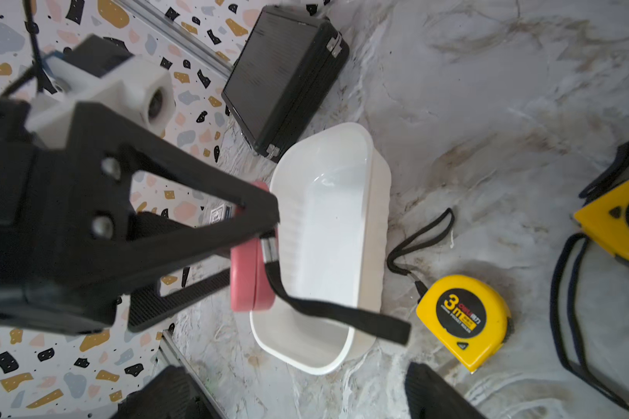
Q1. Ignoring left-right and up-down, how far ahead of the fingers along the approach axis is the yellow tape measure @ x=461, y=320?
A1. The yellow tape measure @ x=461, y=320: 8.6 cm.

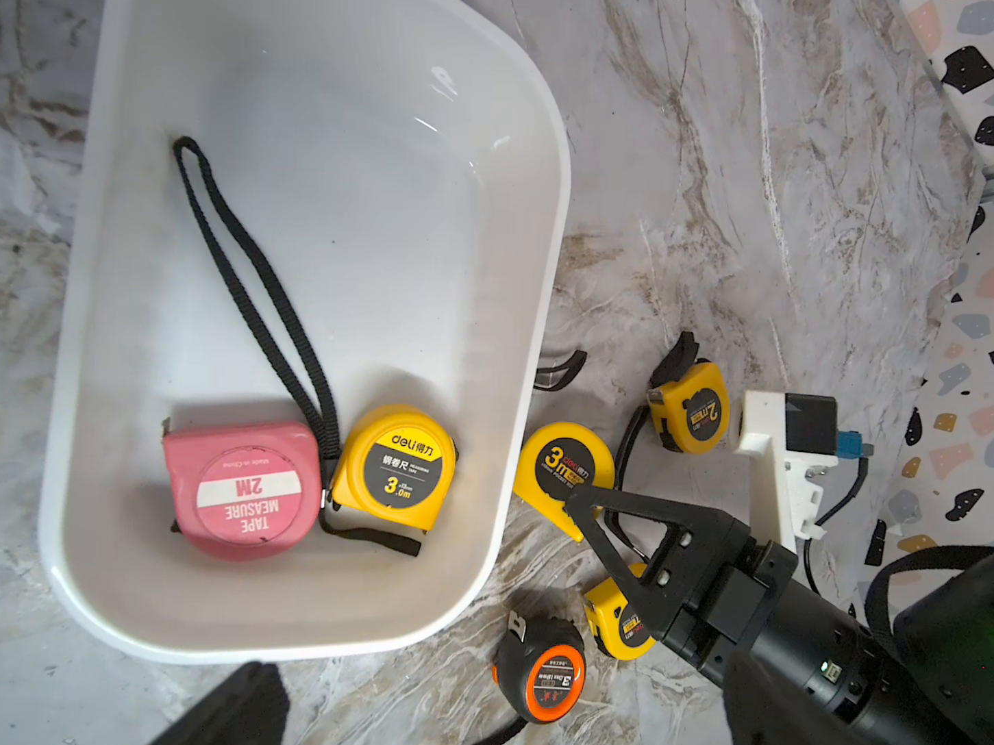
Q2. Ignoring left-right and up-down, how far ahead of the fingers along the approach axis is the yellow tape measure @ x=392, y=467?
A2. The yellow tape measure @ x=392, y=467: 13.2 cm.

